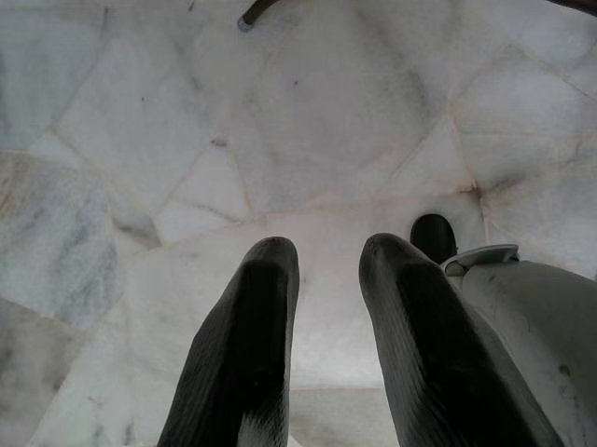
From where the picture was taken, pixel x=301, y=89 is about 0.677 m away.
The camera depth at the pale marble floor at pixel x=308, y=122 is 0.674 m.
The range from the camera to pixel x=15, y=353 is 0.828 m.
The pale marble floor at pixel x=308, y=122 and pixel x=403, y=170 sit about 0.188 m from each other.
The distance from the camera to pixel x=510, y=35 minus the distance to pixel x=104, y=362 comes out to -0.161 m.
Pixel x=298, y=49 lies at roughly 0.679 m from the camera.
